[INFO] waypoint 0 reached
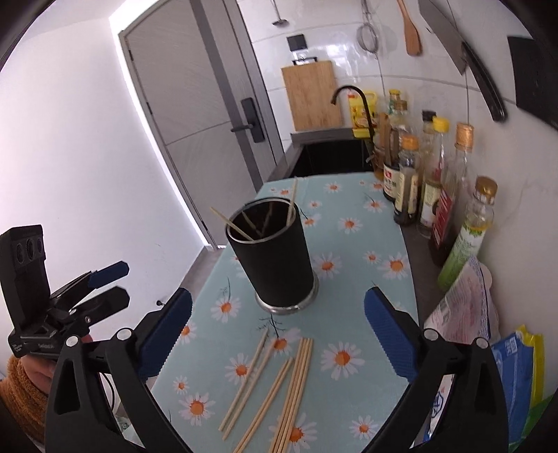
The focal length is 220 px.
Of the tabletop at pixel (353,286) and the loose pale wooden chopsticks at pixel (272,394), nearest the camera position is the loose pale wooden chopsticks.
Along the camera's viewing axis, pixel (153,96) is 1.094 m out.
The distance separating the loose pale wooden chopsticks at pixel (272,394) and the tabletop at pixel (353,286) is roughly 0.226 m.
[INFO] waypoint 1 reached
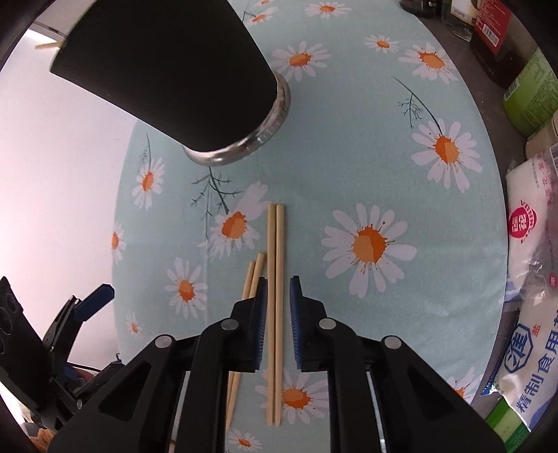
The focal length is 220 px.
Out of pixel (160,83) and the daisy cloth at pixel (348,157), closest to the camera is pixel (160,83).
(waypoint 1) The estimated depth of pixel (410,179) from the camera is 0.124 m.
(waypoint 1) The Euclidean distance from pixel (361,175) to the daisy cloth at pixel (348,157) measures 0.016 m.
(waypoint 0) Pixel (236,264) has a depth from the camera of 0.474 m.
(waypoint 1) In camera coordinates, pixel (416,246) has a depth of 0.119 m.
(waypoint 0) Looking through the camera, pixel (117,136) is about 1.059 m away.
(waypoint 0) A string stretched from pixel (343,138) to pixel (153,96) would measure 1.291 m.
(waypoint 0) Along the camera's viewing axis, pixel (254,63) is 0.866 m out.
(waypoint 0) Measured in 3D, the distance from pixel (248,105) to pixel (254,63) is 0.256 m.
